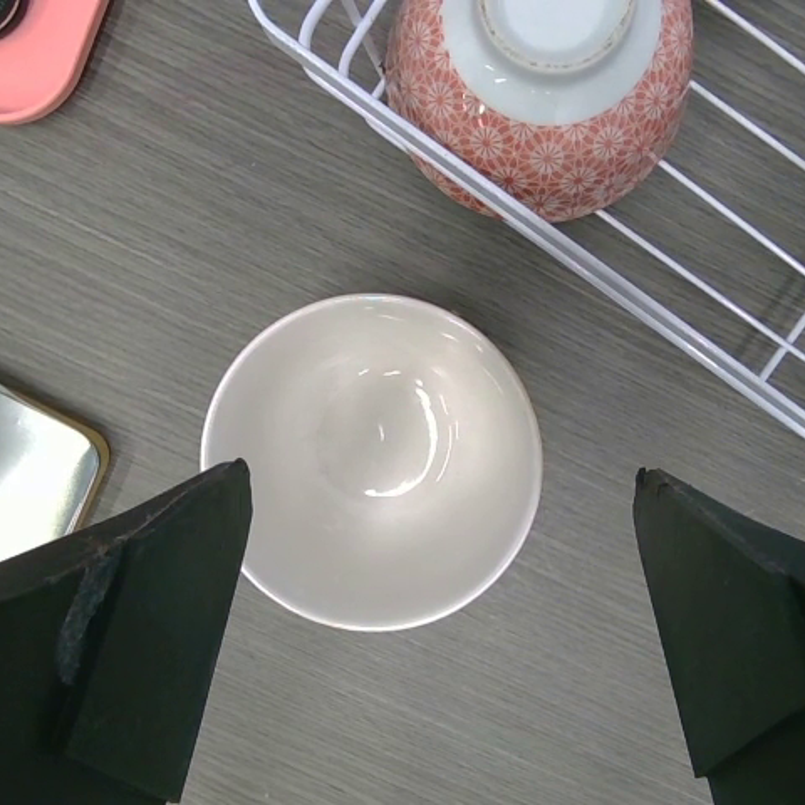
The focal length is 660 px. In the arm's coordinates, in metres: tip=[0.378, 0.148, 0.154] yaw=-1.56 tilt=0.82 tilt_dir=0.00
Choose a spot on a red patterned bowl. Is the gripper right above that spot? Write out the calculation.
Red patterned bowl: pixel (559, 96)
Going straight down, the gripper lands at: (441, 429)
Error right in the picture: about 0.036 m
Error up in the picture: about 0.111 m
Picture right, in the arm's axes = (cos(yaw), sin(yaw)) = (cos(-1.56), sin(-1.56)) = (0.011, -1.000)
Picture up, in the arm's axes = (-sin(yaw), cos(yaw)) = (1.000, 0.011)
Move = error right * picture right + error up * picture up = 0.036 * (0.011, -1.000) + 0.111 * (1.000, 0.011) = (0.111, -0.035) m
New position = tip + move = (0.378, 0.148) + (0.111, -0.035) = (0.489, 0.113) m
Length of the move = sqrt(0.111^2 + (-0.035)^2) = 0.116 m
Lined up (within 0.02 m)? 0.116 >= 0.02, so no
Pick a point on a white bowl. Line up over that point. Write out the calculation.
White bowl: pixel (379, 423)
Going straight down, the gripper lands at: (441, 429)
Error right in the picture: about -0.026 m
Error up in the picture: about 0.002 m
Picture right, in the arm's axes = (cos(yaw), sin(yaw)) = (cos(-1.56), sin(-1.56)) = (0.011, -1.000)
Picture up, in the arm's axes = (-sin(yaw), cos(yaw)) = (1.000, 0.011)
Move = error right * picture right + error up * picture up = -0.026 * (0.011, -1.000) + 0.002 * (1.000, 0.011) = (0.002, 0.026) m
New position = tip + move = (0.378, 0.148) + (0.002, 0.026) = (0.380, 0.174) m
Length of the move = sqrt(0.002^2 + 0.026^2) = 0.026 m
Lined up before the move (within 0.02 m)? 0.026 >= 0.02, so no
